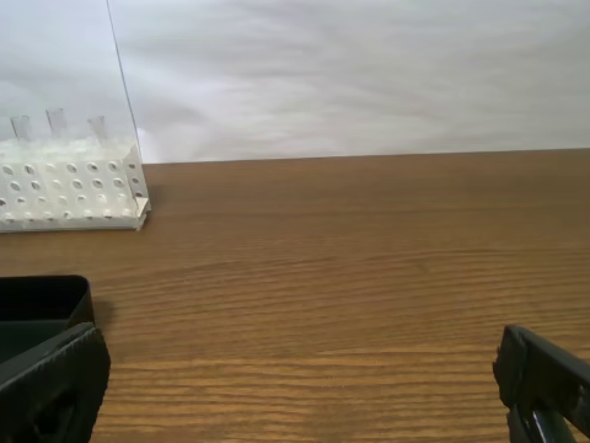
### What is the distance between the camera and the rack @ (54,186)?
0.437 meters

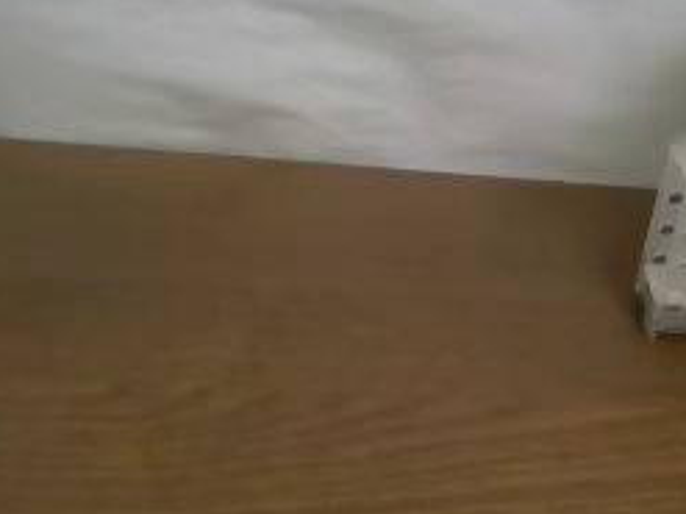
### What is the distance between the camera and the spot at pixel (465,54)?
0.601 meters

